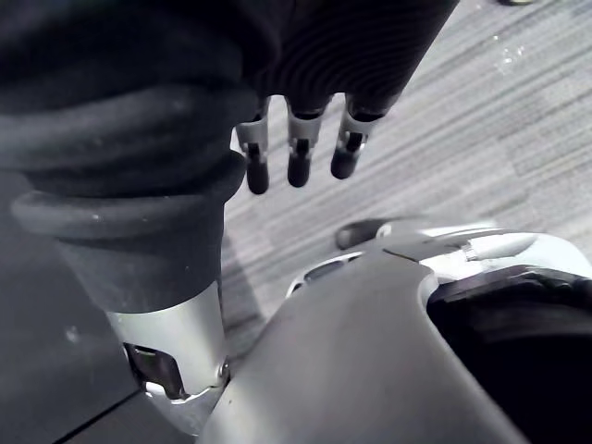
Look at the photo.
> How far is the surface at (464, 80) from the surface at (36, 45)?
(A) 101.8 cm (B) 153.5 cm (C) 231.3 cm (D) 67.5 cm
D
> Between the surface at (294, 197) and the surface at (36, 45), which is at greater depth?
(A) the surface at (294, 197) (B) the surface at (36, 45)
A
> What depth does the camera see the surface at (362, 55) at?
(A) 7.7 cm (B) 15.2 cm (C) 3.9 cm
A
> How much distance separates the camera from the surface at (150, 305)?
(A) 6.9 cm (B) 12.2 cm (C) 21.5 cm (D) 38.0 cm
A
> Depth reading at the surface at (433, 330)?
(A) 7.5 cm (B) 0.7 cm (C) 3.5 cm (D) 1.6 cm
A
> What's the straight distance from the surface at (150, 305) over to the surface at (433, 330)?
(A) 3.6 cm (B) 7.4 cm (C) 1.7 cm (D) 0.8 cm
B
> Guess how far the surface at (464, 80) is from the lens.
(A) 26.4 cm (B) 53.4 cm (C) 6.5 cm (D) 13.1 cm
B
> Report the depth value at the surface at (154, 396).
(A) 15.0 cm (B) 8.5 cm
B
